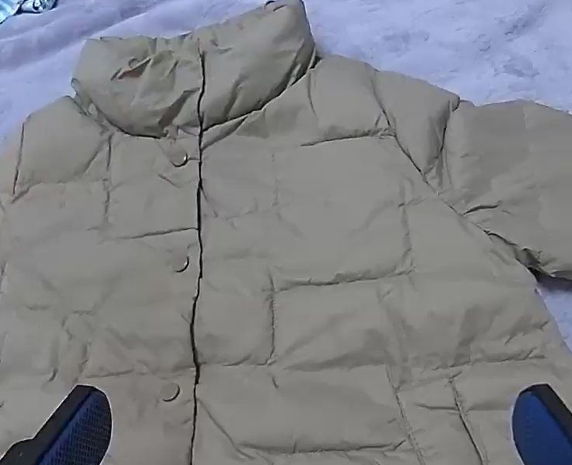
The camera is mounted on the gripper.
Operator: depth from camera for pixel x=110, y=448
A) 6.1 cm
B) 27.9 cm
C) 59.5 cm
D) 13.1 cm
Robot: B
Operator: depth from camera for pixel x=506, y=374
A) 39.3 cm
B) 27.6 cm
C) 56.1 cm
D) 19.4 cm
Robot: B
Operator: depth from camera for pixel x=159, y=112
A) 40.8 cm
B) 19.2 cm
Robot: A
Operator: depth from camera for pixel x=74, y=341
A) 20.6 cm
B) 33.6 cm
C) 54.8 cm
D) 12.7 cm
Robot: B
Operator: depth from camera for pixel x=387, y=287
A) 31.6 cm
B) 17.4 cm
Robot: A
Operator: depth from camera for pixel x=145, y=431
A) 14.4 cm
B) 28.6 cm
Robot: B
